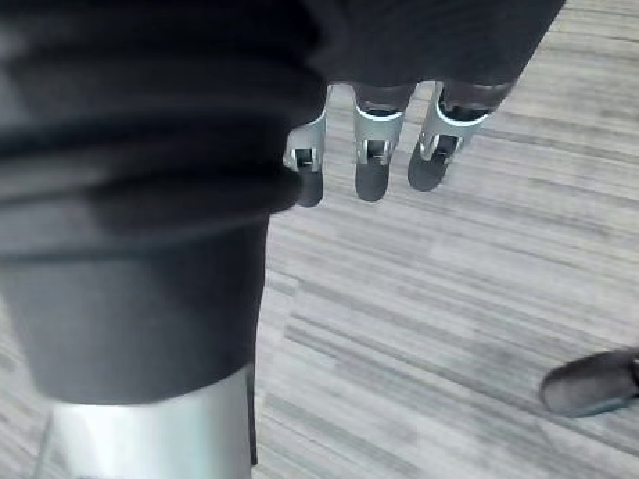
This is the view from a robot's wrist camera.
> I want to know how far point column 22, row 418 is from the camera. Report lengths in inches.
37.6 in or so.
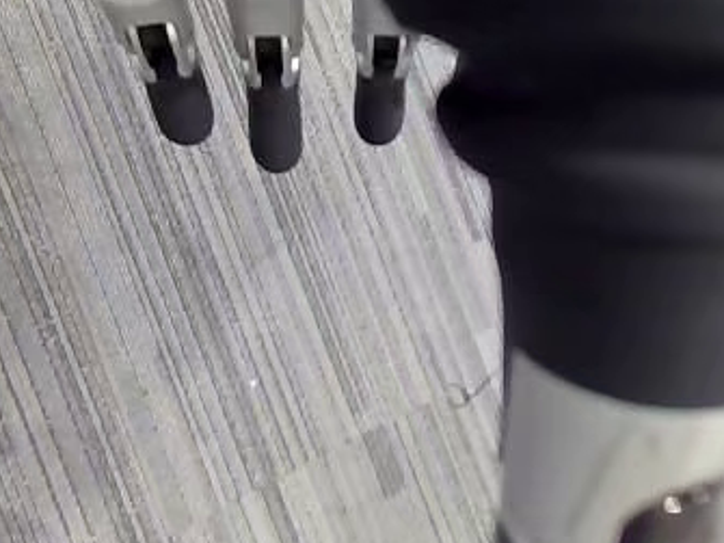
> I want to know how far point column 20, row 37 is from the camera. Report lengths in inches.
21.6 in or so.
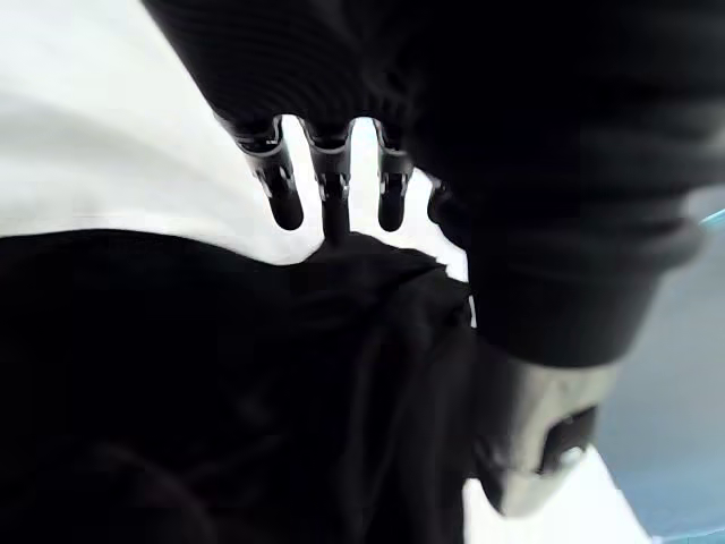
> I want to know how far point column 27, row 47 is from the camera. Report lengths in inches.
5.3 in or so.
